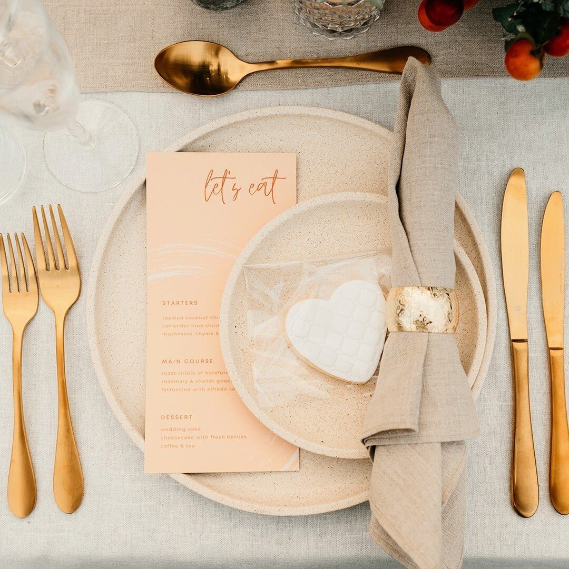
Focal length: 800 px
Before the grasp: does the white heart-shaped cookie fit within a 10 cm grip aperture? Yes or no? Answer: Yes
Before the grasp: does the speckled ceramic charger plate near [126, 292] fit within a 10 cm grip aperture? Yes or no? Answer: No
Figure out the length of the gold fork near [60, 302]. A rough figure will do. Answer: The actual length of the gold fork near [60, 302] is close to 21 cm.
So how long's the gold spoon? A rough figure will do. Answer: The span of the gold spoon along its longest direction is 19 cm.
Can you estimate how long the peach menu card is? A rough figure will do. Answer: Based on the photo, the length of the peach menu card is estimated at 21 cm.
What would the gold knife near [519, 338] measure tip to tip? A rough figure will do. Answer: The estimate for the length of the gold knife near [519, 338] is 23 cm.
